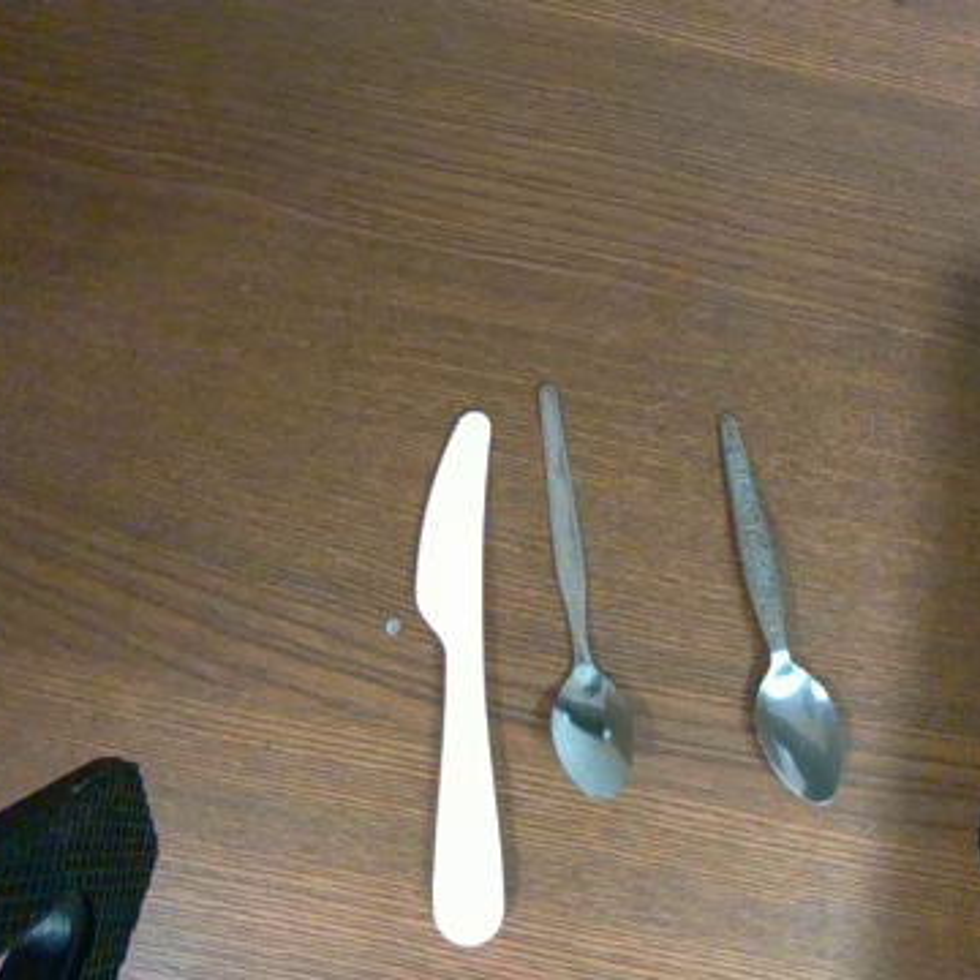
Q1. Suppose a robot drags the steel spoon near (798, 722) a little to the right. Relative to the image, is that away from the centre or toward the centre?
1) away from the centre
2) toward the centre
A1. 1)

Q2. Tapping the steel spoon near (798, 722) on its right edge sends it which way, toward the centre or away from the centre of the image?
1) away from the centre
2) toward the centre
A2. 2)

Q3. In top-left-origin pixel coordinates, would checking whether the y of the steel spoon near (798, 722) exceeds the y of the white plastic knife near (453, 529) return true?
1) yes
2) no
A3. 1)

Q4. Were the photo printed and hung upside down on a wall, which of the steel spoon near (798, 722) or the white plastic knife near (453, 529) would be seen nearer the floor?
1) the steel spoon
2) the white plastic knife
A4. 2)

